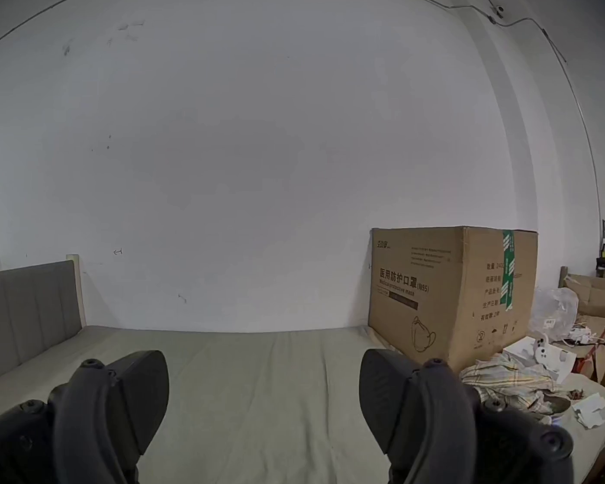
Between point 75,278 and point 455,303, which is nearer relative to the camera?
point 455,303

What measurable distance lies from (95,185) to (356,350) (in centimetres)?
143.6

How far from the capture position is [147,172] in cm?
96.9

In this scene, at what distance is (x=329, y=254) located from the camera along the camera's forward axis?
1.178 m

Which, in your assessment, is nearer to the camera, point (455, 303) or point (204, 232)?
point (455, 303)

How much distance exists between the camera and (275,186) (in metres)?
1.108

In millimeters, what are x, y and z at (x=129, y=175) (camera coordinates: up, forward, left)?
(332, 947, 814)

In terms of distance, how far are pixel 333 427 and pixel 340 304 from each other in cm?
73.8

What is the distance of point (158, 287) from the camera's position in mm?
998

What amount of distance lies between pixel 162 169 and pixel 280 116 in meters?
0.623

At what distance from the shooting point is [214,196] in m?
1.049

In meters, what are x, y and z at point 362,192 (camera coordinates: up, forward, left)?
(0.246, 1.203, -0.304)

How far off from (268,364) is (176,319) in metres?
0.533

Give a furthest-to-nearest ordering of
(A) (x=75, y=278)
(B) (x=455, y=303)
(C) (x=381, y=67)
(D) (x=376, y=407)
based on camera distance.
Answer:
1. (C) (x=381, y=67)
2. (A) (x=75, y=278)
3. (B) (x=455, y=303)
4. (D) (x=376, y=407)

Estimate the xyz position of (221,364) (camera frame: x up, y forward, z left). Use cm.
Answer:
(-43.1, 75.5, 27.0)

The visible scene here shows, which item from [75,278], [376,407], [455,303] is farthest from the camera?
[75,278]

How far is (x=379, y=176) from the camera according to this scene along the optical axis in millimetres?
1220

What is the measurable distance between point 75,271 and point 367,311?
1.520 meters

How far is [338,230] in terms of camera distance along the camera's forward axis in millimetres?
1183

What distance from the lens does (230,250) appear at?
1073mm

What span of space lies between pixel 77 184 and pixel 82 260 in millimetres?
408

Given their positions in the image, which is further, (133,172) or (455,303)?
(133,172)

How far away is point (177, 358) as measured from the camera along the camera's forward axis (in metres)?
0.754
